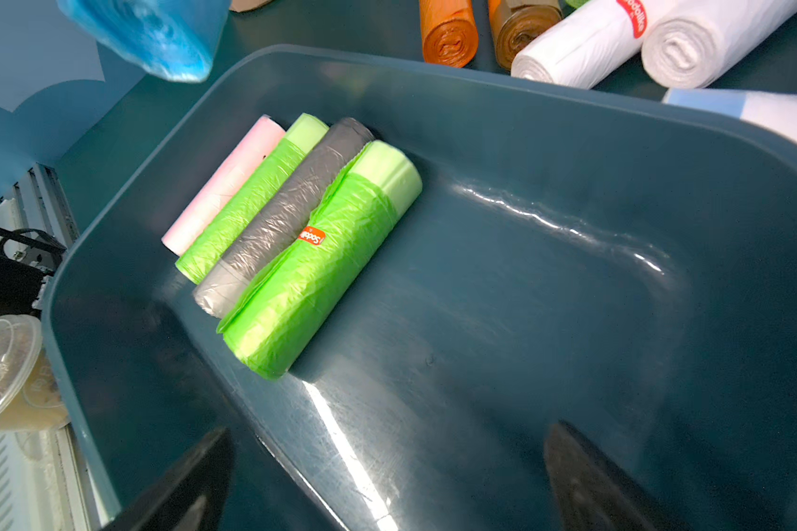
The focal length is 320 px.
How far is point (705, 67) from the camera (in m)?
0.183
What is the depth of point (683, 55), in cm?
18.9
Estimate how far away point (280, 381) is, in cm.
21.1
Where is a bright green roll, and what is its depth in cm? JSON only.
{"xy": [308, 128], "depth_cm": 25.0}
